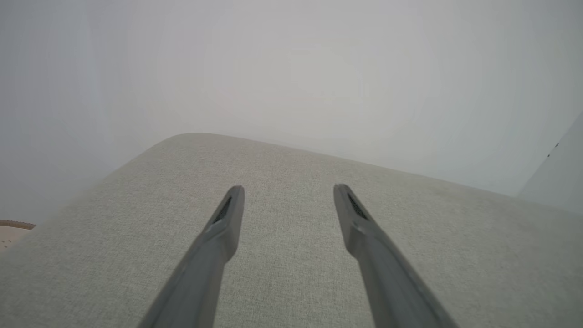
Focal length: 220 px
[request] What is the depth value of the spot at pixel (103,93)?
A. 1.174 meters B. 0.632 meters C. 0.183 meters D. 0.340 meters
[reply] B
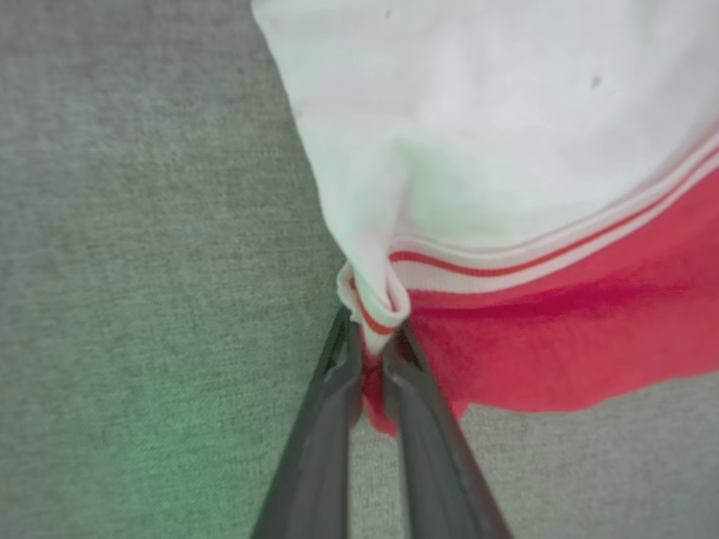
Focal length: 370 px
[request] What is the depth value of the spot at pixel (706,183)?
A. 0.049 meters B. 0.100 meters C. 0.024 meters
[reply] B
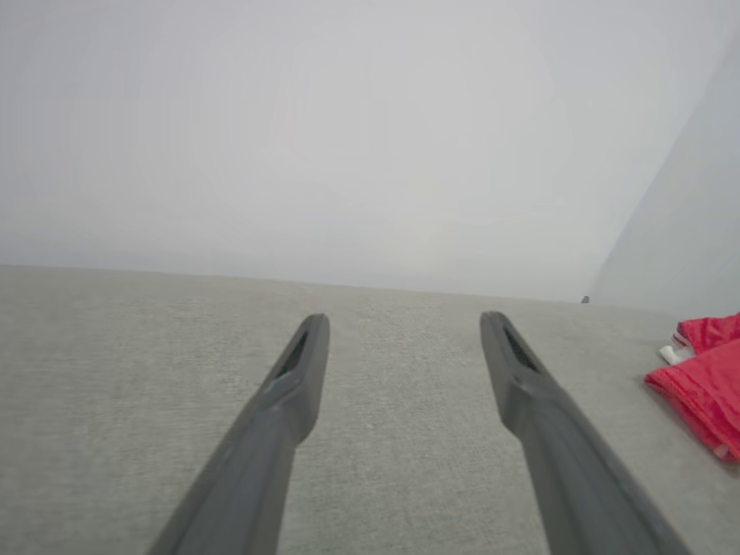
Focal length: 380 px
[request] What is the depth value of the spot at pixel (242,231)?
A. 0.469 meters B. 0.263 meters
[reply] A
